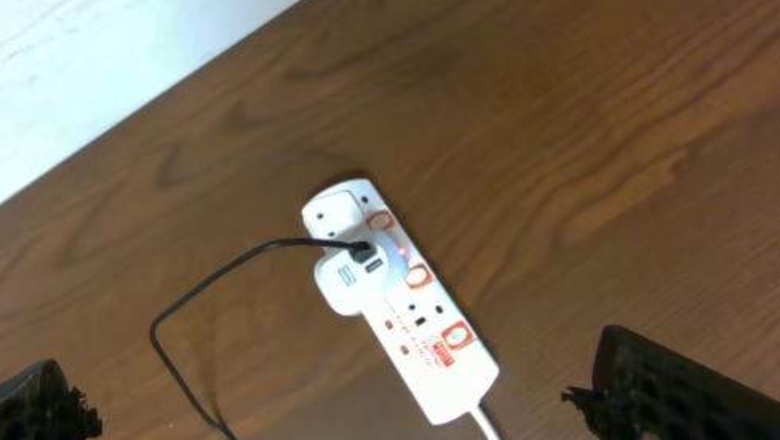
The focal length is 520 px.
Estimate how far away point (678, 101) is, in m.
0.433
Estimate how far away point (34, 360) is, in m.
0.511
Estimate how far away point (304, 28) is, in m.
0.551
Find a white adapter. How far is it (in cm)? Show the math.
Position in the image: (379, 284)
Edges: (392, 361), (460, 313)
Size in the image = √((460 − 392)² + (361 − 313)²) = 83 px
Physical size ≈ 6.5 cm
Depth = focal length × physical size / size in the image = 520 × 6.5 / 83 = 40.7 cm
